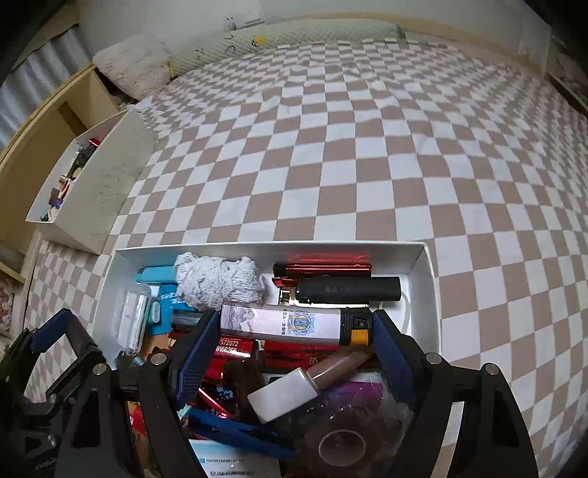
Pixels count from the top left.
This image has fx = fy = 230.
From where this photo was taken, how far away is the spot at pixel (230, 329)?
Close to 11 centimeters.
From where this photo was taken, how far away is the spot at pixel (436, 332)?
Close to 11 centimeters.
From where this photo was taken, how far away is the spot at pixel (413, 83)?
Close to 31 centimeters.
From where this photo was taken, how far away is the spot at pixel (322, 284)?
Close to 17 centimeters.
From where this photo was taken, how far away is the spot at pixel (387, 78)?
Close to 33 centimeters.
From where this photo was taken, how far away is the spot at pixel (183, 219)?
Close to 26 centimeters.
